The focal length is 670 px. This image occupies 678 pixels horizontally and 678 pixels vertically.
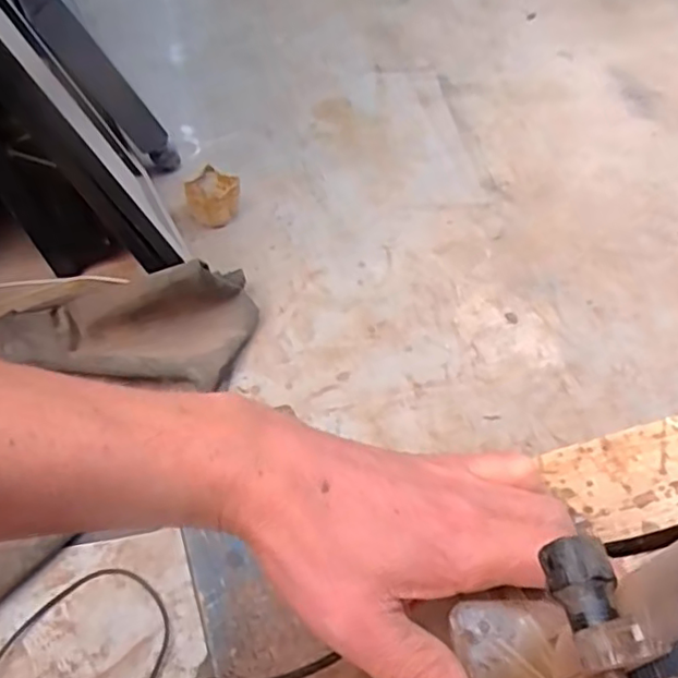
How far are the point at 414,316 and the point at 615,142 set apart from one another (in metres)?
0.965

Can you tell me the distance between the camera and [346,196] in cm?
169.9

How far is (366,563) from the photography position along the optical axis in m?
0.236

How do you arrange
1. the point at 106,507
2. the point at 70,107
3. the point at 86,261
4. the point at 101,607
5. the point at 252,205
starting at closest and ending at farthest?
the point at 106,507
the point at 101,607
the point at 70,107
the point at 86,261
the point at 252,205

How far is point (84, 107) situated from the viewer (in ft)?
4.328

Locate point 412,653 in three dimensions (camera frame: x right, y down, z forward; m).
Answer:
(0.025, 0.109, 0.233)

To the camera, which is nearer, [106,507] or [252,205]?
[106,507]

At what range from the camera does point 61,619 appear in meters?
0.996

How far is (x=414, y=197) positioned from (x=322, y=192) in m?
0.239

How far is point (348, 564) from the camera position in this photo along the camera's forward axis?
0.236 m

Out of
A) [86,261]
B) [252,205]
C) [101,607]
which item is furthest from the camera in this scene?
[252,205]

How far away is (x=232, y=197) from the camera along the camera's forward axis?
1570 millimetres

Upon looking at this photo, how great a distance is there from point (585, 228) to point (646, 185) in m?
0.291

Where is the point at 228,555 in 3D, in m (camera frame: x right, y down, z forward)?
(-0.102, 0.198, 0.603)

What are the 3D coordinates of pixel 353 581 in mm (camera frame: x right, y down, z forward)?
(5, 85, 233)

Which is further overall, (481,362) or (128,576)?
(481,362)

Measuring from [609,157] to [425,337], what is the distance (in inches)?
36.35

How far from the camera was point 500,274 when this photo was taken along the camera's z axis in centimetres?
159.0

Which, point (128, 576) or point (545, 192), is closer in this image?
point (128, 576)

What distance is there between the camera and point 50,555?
40.65 inches

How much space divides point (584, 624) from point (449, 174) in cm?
171.4

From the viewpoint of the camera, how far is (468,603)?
255mm

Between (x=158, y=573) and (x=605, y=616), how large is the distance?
3.356ft
